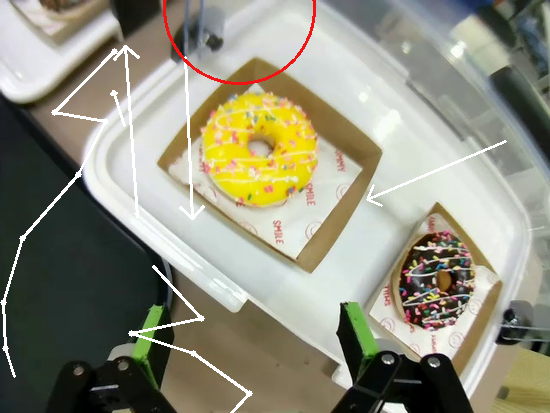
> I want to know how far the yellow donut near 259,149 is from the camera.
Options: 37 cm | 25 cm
25 cm
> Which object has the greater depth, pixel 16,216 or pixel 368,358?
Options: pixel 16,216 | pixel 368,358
pixel 16,216
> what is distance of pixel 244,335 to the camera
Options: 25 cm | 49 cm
25 cm
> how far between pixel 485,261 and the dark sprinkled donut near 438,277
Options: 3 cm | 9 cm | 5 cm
9 cm
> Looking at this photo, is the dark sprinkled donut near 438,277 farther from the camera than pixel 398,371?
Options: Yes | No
Yes
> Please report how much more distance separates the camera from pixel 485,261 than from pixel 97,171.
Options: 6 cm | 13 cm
6 cm
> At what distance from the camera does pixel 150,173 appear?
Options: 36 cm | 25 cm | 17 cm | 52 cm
25 cm
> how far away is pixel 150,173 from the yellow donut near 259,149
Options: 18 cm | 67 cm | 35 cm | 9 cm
9 cm
